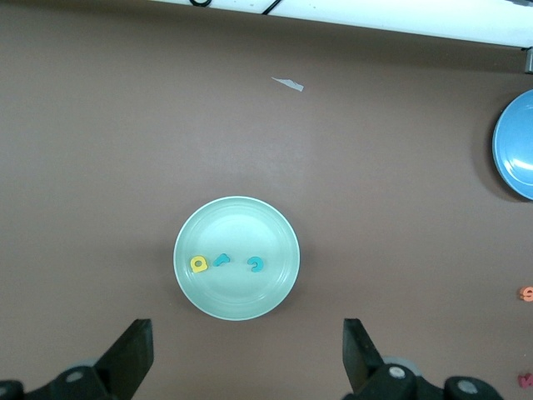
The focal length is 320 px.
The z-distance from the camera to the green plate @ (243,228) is 528 mm.
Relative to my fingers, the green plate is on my left.
